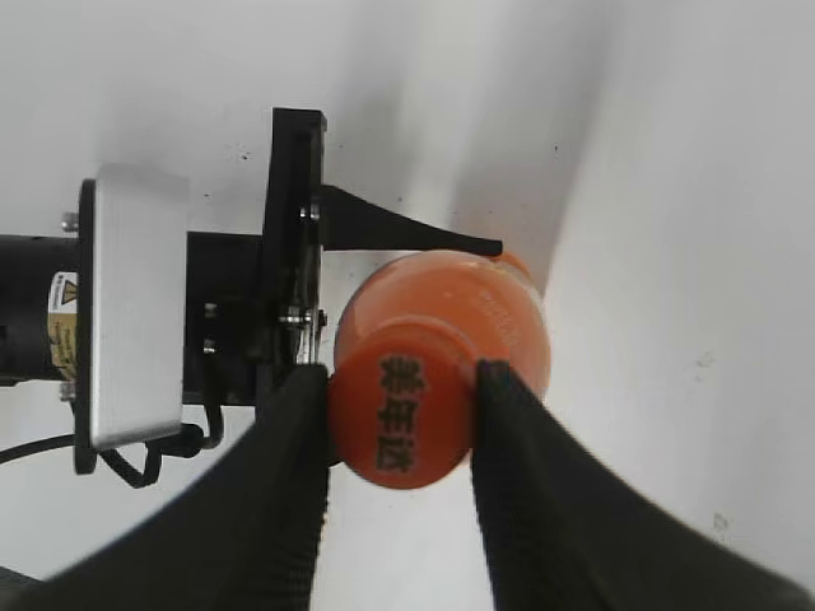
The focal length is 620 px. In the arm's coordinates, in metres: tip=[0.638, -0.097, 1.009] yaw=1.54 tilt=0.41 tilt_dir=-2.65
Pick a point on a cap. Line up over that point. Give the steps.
Cap: at (401, 418)
Spot straight below the gripper: (404, 412)
Offset right in the picture ≈ 0.001 m
Offset up in the picture ≈ 0.001 m
Picture right, in the arm's axes = (cos(yaw), sin(yaw)) = (cos(1.54), sin(1.54)) = (0.031, 1.000)
Picture up, in the arm's axes = (-sin(yaw), cos(yaw)) = (-1.000, 0.031)
Move = offset right * picture right + offset up * picture up = 0.001 * (0.031, 1.000) + 0.001 * (-1.000, 0.031) = (-0.001, 0.001) m
Goal = tip + move = (0.638, -0.097) + (-0.001, 0.001) = (0.637, -0.096) m
Length of the move = sqrt((-0.001)^2 + 0.001^2) = 0.001 m
Lined up before the move (within 0.02 m)? 0.001 < 0.02, so yes
